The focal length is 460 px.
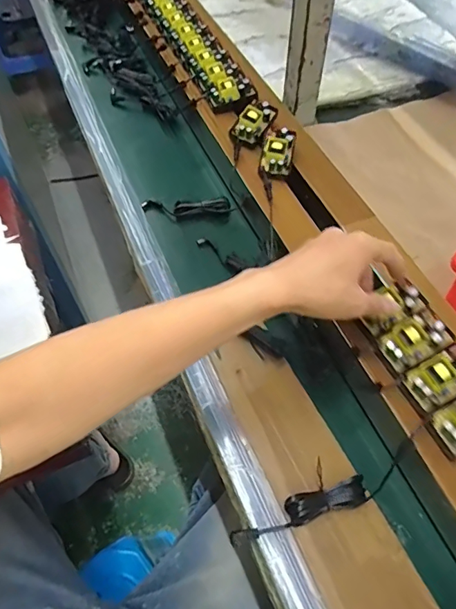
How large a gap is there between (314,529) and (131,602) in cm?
28.8

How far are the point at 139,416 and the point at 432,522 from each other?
2.995 feet

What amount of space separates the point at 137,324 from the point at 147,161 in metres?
0.444

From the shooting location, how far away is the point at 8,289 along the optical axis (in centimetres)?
53.4

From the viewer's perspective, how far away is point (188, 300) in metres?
0.362

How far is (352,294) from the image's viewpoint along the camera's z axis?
384 millimetres

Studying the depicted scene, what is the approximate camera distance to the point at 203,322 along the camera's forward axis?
35.3cm

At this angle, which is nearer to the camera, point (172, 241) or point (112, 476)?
point (172, 241)

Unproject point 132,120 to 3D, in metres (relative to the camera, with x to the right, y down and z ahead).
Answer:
(-0.156, -0.301, 0.749)

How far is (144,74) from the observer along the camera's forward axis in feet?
2.541

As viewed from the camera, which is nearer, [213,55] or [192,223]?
[192,223]

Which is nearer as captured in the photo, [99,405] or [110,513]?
[99,405]

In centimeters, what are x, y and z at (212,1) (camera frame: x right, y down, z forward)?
(-3.2, -61.7, 92.9)

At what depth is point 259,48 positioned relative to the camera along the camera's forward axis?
82.4cm

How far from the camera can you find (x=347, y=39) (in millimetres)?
848

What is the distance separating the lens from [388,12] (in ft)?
2.973

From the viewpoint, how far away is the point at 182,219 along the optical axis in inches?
24.54

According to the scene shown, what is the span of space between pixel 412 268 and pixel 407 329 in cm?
12.5

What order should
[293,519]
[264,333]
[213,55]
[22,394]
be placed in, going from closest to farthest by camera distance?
[22,394] → [293,519] → [264,333] → [213,55]

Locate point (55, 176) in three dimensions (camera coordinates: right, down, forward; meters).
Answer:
(-0.620, -0.461, 1.655)

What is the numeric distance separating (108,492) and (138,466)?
0.299ft

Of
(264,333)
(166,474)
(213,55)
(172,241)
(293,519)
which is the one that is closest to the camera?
(293,519)

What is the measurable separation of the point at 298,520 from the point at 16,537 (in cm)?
35.1
